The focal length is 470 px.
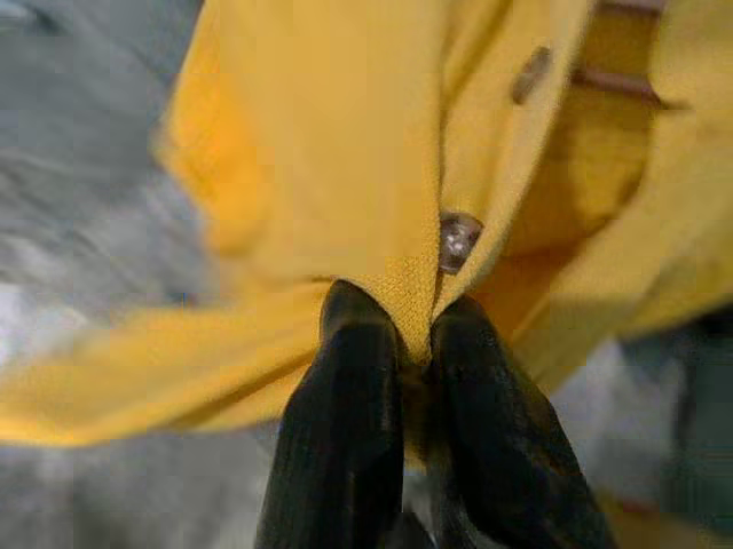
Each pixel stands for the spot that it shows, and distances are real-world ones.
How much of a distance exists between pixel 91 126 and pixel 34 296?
13.42 inches

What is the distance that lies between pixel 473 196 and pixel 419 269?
2.1cm

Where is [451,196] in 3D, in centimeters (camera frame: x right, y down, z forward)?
(1.5, -1.4, 8.7)

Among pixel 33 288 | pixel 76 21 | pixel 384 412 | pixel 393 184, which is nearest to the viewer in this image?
pixel 384 412

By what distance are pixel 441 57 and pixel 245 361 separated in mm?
78

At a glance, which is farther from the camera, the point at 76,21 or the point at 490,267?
the point at 76,21

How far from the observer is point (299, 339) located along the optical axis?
10.4cm

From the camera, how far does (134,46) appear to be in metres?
0.907

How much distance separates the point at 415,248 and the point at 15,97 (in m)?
0.993

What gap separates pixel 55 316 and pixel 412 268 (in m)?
0.727

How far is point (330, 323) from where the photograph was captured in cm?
7.3

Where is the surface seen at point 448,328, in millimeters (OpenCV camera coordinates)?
(12, 9, 73)

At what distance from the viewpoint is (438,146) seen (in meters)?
0.089

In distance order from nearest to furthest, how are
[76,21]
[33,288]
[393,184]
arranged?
[393,184], [33,288], [76,21]

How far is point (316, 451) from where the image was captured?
5.9 centimetres

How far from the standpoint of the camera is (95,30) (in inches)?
35.11

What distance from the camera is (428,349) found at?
0.247 ft

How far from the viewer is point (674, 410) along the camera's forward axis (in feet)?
3.339

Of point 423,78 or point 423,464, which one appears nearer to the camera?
point 423,464

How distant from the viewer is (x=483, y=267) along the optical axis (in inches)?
3.17

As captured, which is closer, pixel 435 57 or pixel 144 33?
pixel 435 57

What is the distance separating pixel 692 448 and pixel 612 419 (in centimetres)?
13.8

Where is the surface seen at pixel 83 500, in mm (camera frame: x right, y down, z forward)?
(-360, 285, 579)
